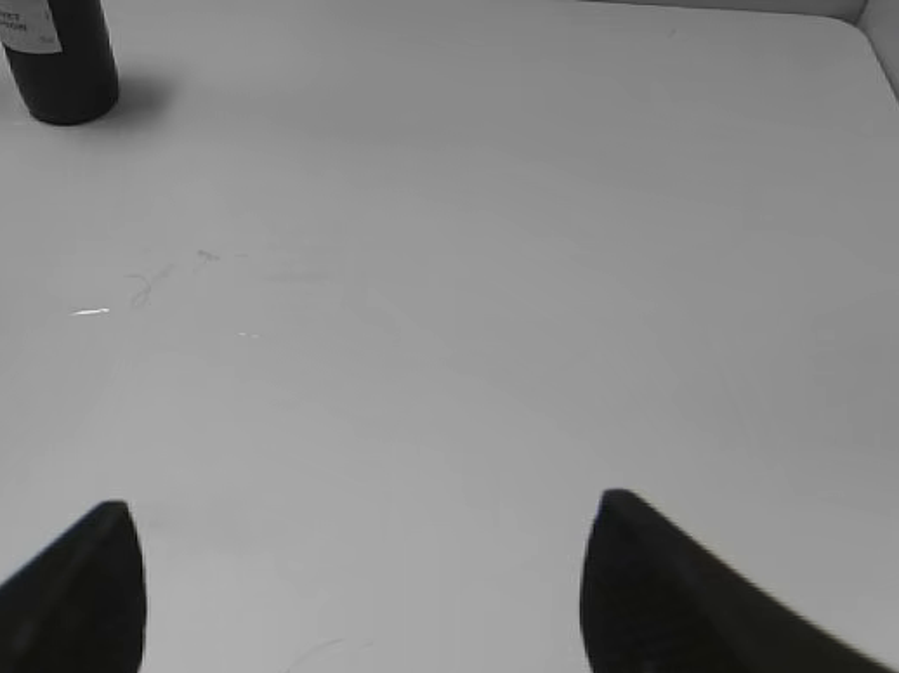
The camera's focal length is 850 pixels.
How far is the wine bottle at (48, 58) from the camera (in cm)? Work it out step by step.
Real size ≈ 5.7 cm
Edges: (11, 68), (109, 43)
Size in pixels = √((109 − 11)² + (68 − 43)²) = 101 px
Depth = focal length × real size / size in pixels = 850 × 5.7 / 101 = 48.0 cm
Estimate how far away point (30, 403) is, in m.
0.389
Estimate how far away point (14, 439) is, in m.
0.377
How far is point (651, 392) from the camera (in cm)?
39.7
